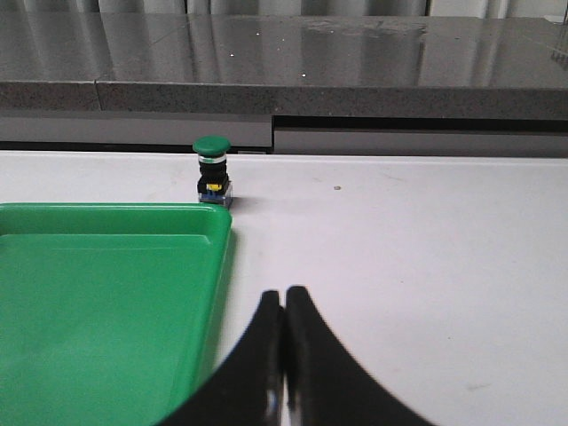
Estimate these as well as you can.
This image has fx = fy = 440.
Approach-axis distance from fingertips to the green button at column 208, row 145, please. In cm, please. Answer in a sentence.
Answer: The gripper's remaining advance to be level with the green button at column 208, row 145 is 33.2 cm.
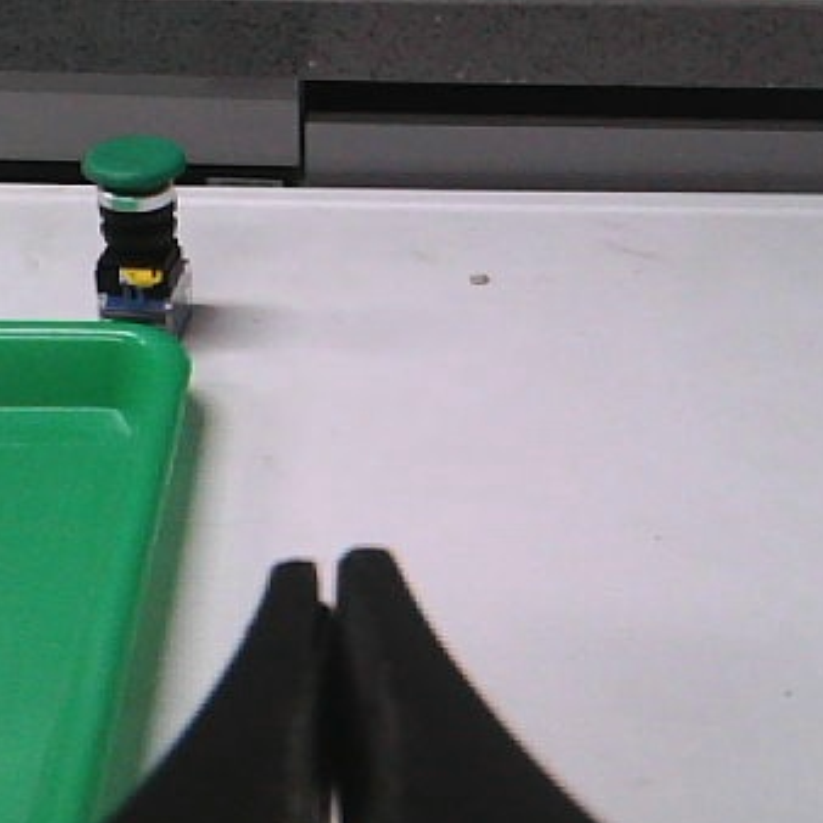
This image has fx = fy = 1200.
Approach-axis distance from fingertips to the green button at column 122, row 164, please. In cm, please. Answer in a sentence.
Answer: The gripper's remaining advance to be level with the green button at column 122, row 164 is 33.3 cm.
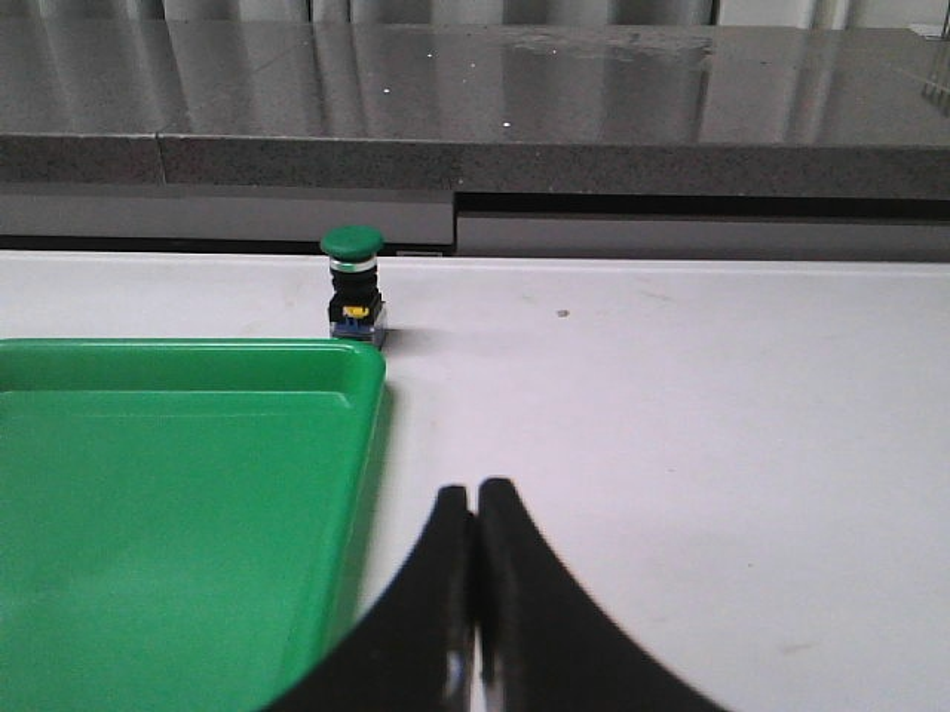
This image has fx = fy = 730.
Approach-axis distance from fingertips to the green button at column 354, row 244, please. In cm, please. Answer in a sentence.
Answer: The gripper's remaining advance to be level with the green button at column 354, row 244 is 33.2 cm.
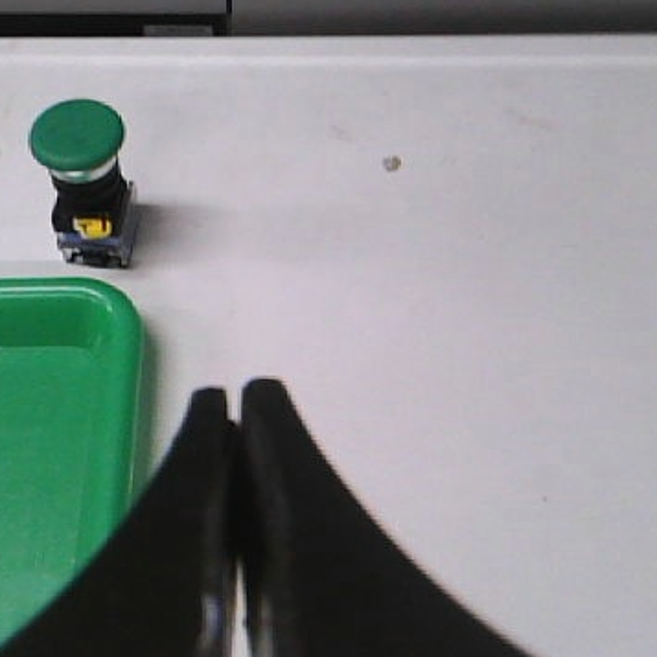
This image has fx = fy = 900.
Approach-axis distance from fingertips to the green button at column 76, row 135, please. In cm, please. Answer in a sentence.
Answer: The gripper's remaining advance to be level with the green button at column 76, row 135 is 24.6 cm.
